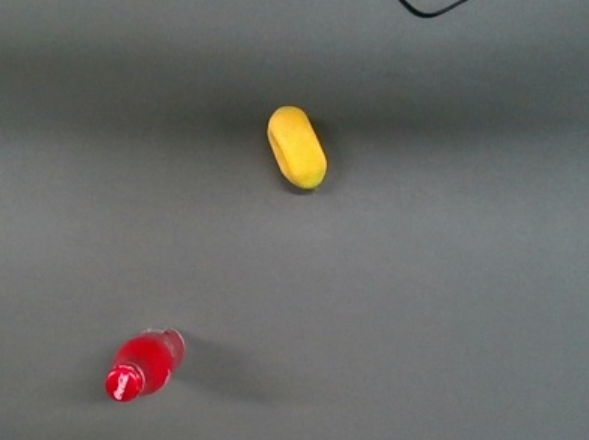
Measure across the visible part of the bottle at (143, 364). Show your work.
Actual size ≈ 5.4 cm
Edge pixels: (131, 338), (157, 391)
Apparent size = sqrt((157 - 131)^2 + (391 - 338)^2) = 59 px
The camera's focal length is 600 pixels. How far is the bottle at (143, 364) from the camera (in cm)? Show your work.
Depth = focal length * actual size / apparent size = 600 * 5.4 / 59 = 54.9 cm
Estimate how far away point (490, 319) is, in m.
0.612
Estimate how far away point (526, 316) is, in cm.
60.9
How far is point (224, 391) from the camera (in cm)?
63.4
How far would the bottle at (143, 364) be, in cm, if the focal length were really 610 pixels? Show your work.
Depth = focal length * actual size / apparent size = 610 * 5.4 / 59 = 55.8 cm
